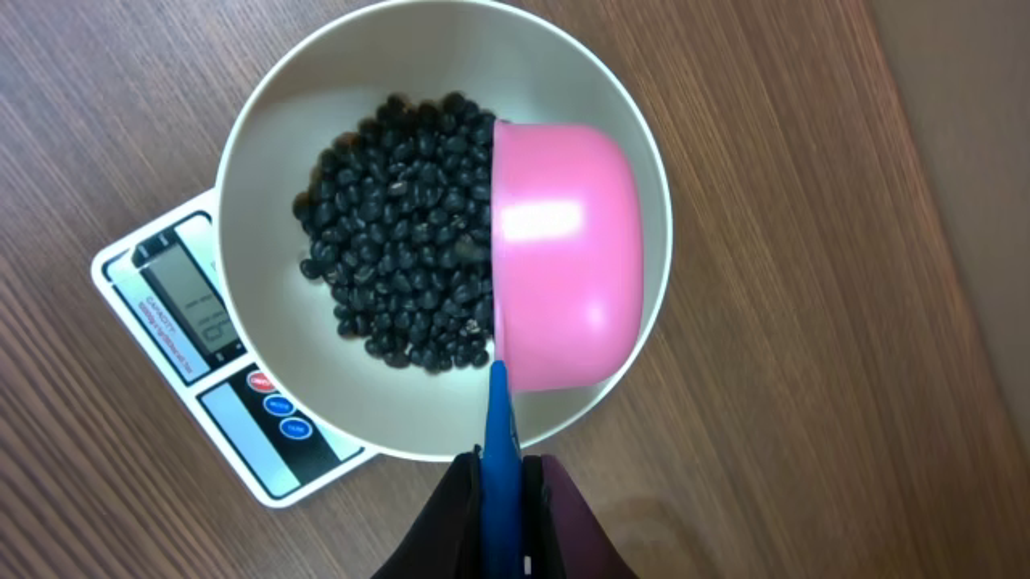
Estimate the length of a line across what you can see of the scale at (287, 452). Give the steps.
Physical size ~ 15.2 cm
Edge pixels: (147, 224), (310, 493)
Size in pixels = sqrt((310 - 147)**2 + (493 - 224)**2) = 315 px
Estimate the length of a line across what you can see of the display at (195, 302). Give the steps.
Physical size ~ 5.0 cm
Edge pixels: (164, 253), (223, 345)
Size in pixels = sqrt((223 - 164)**2 + (345 - 253)**2) = 109 px
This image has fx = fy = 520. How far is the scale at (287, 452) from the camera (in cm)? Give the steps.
Distance from the camera = focal length * physical size / size in pixels = 520 * 15.2 / 315 = 25.1 cm
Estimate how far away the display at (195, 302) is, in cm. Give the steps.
Distance from the camera = focal length * physical size / size in pixels = 520 * 5.0 / 109 = 23.9 cm
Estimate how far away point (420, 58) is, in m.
0.208
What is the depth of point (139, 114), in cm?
24.8
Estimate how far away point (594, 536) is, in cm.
6.4
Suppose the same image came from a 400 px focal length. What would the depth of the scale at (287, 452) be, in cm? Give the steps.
Distance from the camera = focal length * physical size / size in pixels = 400 * 15.2 / 315 = 19.3 cm
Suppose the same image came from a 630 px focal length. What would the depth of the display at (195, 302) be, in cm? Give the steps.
Distance from the camera = focal length * physical size / size in pixels = 630 * 5.0 / 109 = 28.9 cm
